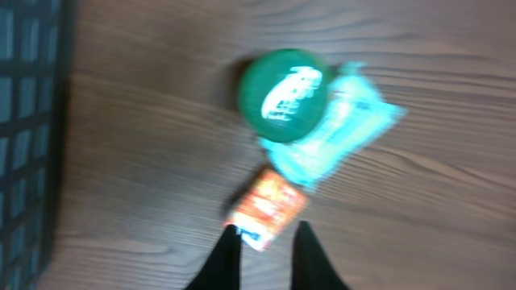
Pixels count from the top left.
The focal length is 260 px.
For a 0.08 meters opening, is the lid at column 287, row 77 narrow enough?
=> yep
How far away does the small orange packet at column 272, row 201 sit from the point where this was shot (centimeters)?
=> 25.5 centimeters
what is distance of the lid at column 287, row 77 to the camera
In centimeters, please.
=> 17.4 centimeters
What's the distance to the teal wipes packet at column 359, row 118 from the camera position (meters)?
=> 0.245 meters
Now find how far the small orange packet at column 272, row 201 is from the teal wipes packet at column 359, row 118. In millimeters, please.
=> 114 millimeters
